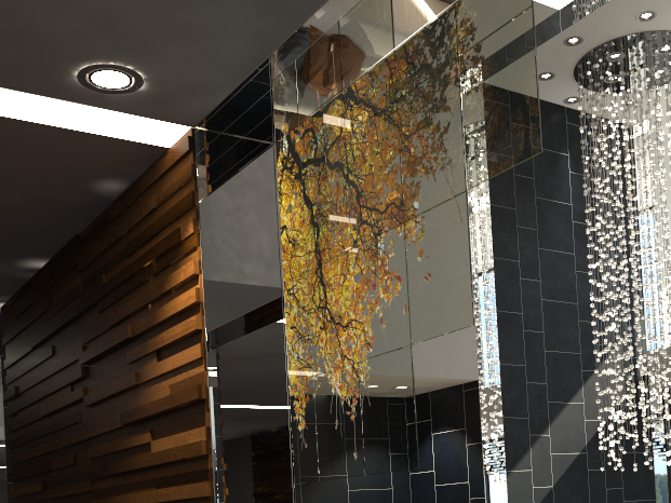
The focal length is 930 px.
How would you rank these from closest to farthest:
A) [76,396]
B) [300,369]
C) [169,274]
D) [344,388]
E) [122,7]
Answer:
[122,7], [169,274], [76,396], [344,388], [300,369]

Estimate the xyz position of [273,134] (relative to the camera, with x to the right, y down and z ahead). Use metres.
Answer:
(-0.21, -0.39, 3.50)

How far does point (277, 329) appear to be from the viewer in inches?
133

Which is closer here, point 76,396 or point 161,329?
point 161,329

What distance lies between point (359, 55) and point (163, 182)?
0.99 m

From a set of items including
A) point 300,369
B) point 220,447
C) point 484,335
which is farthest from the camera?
point 484,335

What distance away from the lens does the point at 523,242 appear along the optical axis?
10234 mm

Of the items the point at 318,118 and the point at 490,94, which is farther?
the point at 318,118

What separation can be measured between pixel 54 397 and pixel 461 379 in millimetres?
5388

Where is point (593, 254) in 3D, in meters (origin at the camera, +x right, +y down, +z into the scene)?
(2.93, 0.02, 10.78)

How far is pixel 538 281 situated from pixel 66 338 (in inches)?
261

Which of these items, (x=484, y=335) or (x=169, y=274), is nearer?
(x=169, y=274)

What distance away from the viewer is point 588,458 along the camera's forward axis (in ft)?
32.8

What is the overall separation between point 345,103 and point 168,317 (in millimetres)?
1926

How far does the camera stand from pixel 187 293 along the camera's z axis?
3.31 m

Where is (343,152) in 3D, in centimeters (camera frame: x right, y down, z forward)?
(4, -47, 497)

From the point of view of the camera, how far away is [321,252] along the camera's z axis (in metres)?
5.07

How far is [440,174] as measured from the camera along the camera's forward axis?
4248 mm

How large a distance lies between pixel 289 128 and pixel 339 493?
6.91 m

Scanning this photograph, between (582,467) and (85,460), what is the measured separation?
6983 millimetres

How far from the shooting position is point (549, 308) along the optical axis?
10207 millimetres

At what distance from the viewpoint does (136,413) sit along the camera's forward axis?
3.63 m

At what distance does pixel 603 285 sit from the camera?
9.32m
